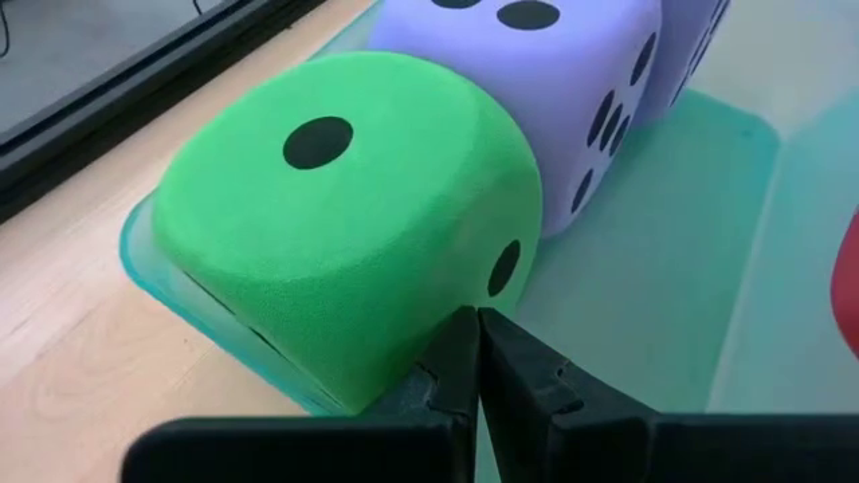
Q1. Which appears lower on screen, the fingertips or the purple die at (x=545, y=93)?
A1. the fingertips

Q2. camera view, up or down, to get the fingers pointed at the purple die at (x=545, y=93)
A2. up

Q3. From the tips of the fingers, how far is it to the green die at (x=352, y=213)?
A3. ~1.7 in

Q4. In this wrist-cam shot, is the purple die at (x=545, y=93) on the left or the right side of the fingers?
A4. right

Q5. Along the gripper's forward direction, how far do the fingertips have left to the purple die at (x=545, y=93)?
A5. ~1.2 in

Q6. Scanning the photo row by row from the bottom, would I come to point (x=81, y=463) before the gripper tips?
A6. yes

